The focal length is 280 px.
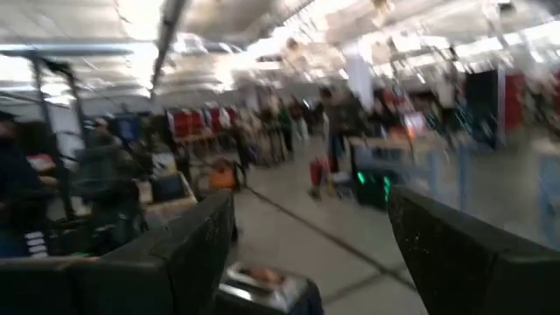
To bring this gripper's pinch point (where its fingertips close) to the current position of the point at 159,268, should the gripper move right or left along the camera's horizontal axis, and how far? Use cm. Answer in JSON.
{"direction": "left", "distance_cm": 3.4}

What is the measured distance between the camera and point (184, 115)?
17.311 ft

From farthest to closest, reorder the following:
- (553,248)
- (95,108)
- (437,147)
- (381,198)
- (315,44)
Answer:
(315,44) → (95,108) → (381,198) → (437,147) → (553,248)

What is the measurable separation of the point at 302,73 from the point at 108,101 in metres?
3.421

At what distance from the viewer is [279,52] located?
5.474 m

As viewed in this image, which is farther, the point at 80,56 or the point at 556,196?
the point at 80,56

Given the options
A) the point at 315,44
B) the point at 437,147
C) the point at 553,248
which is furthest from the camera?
the point at 315,44

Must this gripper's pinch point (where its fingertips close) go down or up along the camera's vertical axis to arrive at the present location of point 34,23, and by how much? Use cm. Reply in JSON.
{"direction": "up", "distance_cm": 176.0}

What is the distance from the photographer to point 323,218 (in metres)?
3.719

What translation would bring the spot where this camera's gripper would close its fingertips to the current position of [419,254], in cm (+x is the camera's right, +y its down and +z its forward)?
(3.1, 1.1, -2.5)

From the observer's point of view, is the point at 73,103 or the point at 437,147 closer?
the point at 73,103

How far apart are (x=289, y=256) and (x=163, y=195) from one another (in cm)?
138.0

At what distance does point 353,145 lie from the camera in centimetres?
438.4

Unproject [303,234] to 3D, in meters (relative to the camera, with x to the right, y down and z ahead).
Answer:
(0.286, 0.912, 3.316)

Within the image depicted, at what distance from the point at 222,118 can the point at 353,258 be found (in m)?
3.860

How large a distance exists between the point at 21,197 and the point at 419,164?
12.422 ft

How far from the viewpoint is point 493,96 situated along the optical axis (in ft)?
14.005

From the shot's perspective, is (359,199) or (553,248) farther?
(359,199)

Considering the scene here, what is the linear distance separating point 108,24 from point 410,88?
15.202 feet

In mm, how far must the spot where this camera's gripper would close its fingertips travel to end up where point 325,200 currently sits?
4376

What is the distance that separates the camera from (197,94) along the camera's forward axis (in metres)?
5.346

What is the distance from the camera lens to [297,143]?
6.171 m

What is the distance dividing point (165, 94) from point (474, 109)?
5.185m

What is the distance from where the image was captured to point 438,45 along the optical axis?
479.7 cm

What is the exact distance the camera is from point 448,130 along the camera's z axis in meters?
3.335

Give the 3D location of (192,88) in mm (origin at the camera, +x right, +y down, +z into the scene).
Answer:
(-1619, -1257, 5284)

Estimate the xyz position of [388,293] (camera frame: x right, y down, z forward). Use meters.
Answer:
(0.808, 1.016, 2.080)
